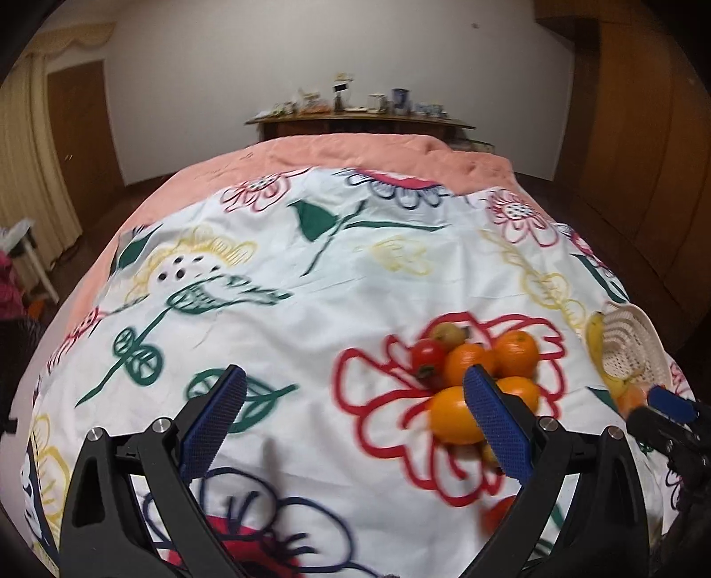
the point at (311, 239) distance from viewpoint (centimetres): 41.2
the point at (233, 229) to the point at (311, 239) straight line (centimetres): 17.7
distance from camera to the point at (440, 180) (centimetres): 65.9
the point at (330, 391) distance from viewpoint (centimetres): 16.7
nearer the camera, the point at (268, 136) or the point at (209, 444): point at (209, 444)
